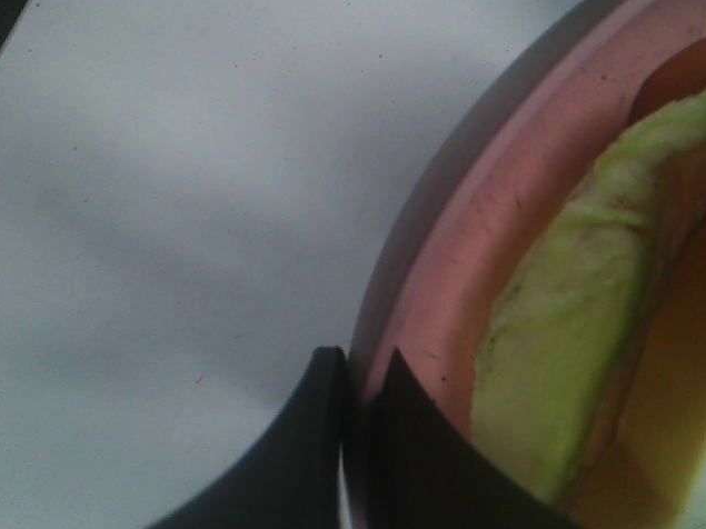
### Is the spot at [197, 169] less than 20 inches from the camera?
Yes

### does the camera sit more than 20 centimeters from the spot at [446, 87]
Yes

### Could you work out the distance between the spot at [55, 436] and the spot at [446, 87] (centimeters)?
Roughly 25 centimeters

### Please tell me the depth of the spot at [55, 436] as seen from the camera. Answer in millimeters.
Roughly 270 millimeters

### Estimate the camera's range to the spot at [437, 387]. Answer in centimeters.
Roughly 14 centimeters

